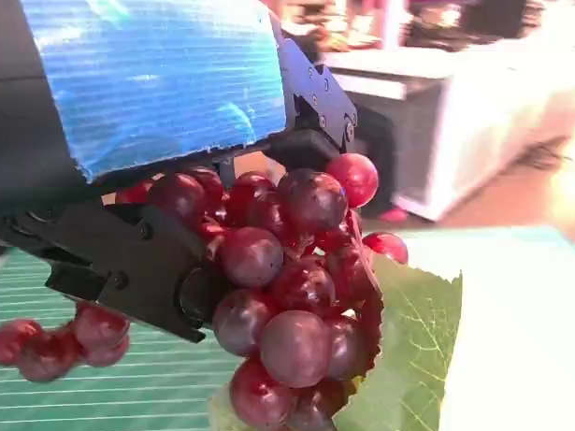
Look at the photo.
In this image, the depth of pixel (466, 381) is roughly 24.0 cm.
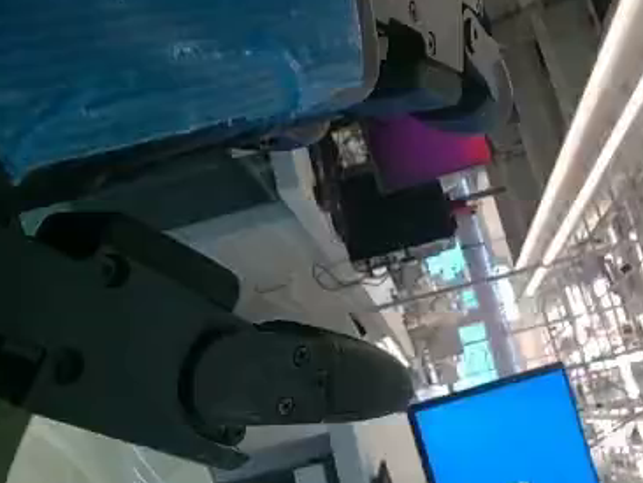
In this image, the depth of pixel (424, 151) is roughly 280.9 cm.
